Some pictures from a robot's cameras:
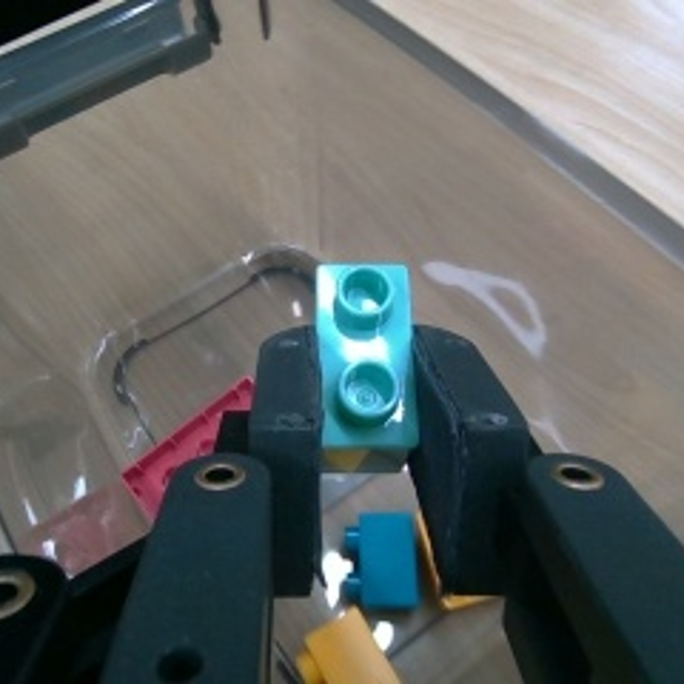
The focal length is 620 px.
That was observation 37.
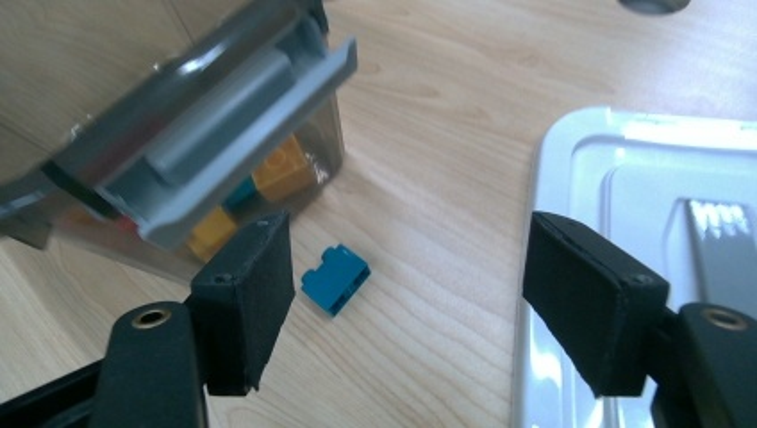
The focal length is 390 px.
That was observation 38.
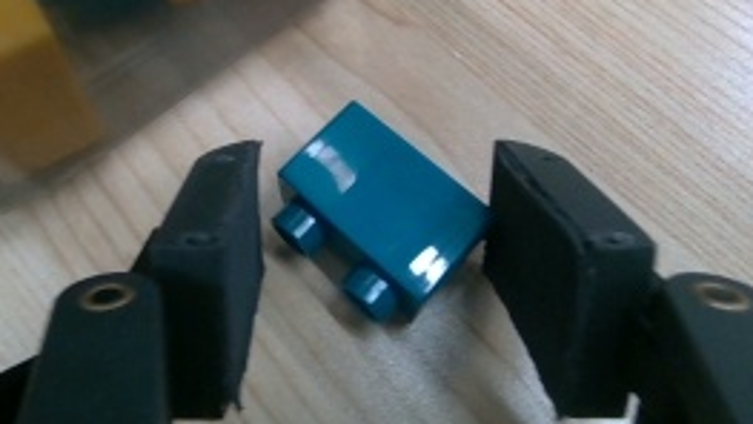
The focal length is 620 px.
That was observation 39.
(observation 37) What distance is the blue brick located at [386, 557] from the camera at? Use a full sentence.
The image puts the blue brick located at [386, 557] at a depth of 213 mm.
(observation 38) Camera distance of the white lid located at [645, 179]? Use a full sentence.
Looking through the camera, the white lid located at [645, 179] is about 209 mm away.
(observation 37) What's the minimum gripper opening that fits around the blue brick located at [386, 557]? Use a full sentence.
Measured across, the blue brick located at [386, 557] comes to 22 mm.
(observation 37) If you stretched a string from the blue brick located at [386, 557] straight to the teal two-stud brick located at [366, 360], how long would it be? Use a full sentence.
The direct distance between the blue brick located at [386, 557] and the teal two-stud brick located at [366, 360] works out to 139 mm.
